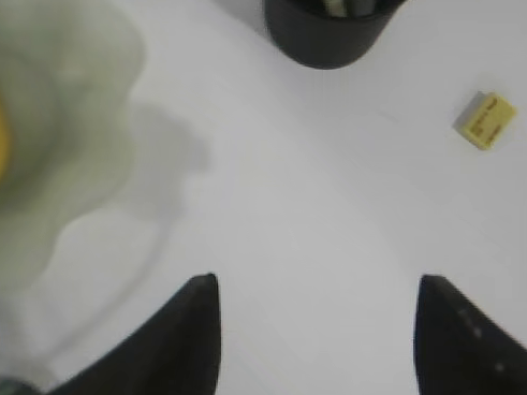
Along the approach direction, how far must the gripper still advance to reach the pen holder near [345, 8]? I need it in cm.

22.0 cm

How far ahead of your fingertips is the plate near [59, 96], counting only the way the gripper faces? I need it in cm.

22.2 cm

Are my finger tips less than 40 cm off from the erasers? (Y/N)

Y

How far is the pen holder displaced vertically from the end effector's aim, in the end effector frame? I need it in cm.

up: 5.5 cm

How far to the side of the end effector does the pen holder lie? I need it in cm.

right: 1.8 cm

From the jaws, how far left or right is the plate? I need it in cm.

left: 15.6 cm

